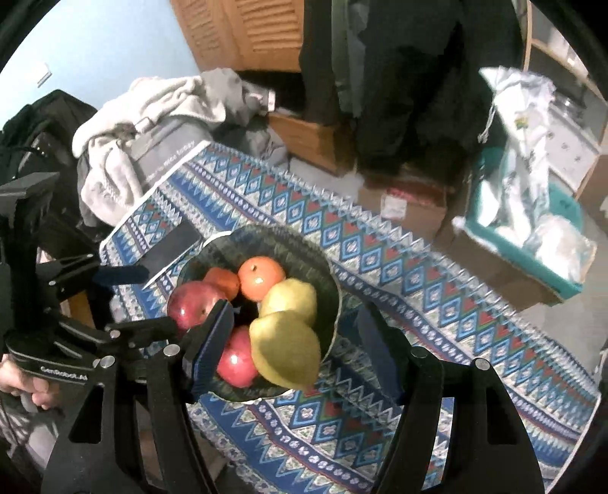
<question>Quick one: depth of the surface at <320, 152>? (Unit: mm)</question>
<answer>801 millimeters</answer>
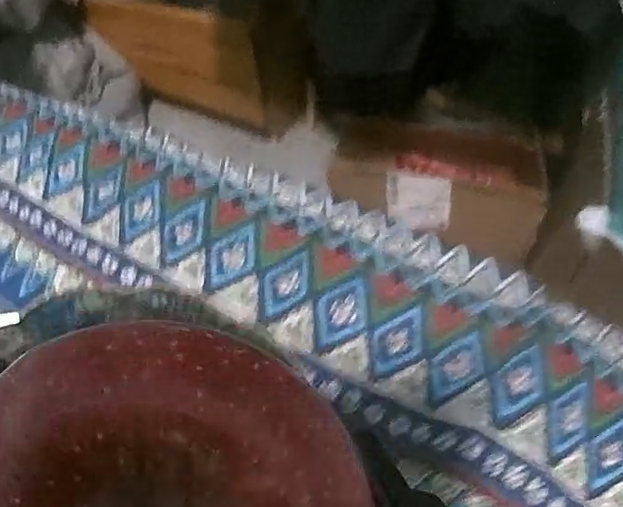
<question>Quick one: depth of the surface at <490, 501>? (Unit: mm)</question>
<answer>226 millimeters</answer>
